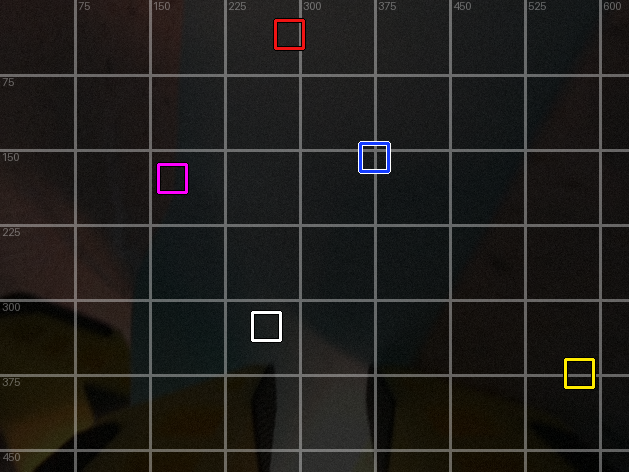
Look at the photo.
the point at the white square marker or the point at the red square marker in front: The point at the red square marker.
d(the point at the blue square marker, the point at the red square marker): 34 mm.
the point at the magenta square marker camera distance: 132 mm.
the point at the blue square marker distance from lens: 79 mm.
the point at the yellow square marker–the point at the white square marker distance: 82 mm.
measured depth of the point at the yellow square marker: 65 mm.
